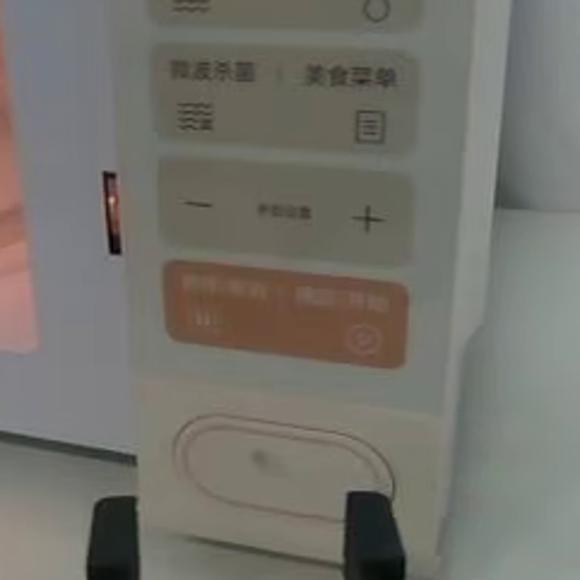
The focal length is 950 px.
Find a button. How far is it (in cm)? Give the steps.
Pixel: (249, 463)
Endpoints: (175, 452), (392, 486)
Size in pixels = √((392 - 175)² + (486 - 452)²) = 220 px
Real size ≈ 5.8 cm
Distance from the camera = focal length · real size / size in pixels = 950 · 5.8 / 220 = 25.0 cm
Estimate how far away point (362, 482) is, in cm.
24.2
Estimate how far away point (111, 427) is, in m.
0.27
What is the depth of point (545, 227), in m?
0.48
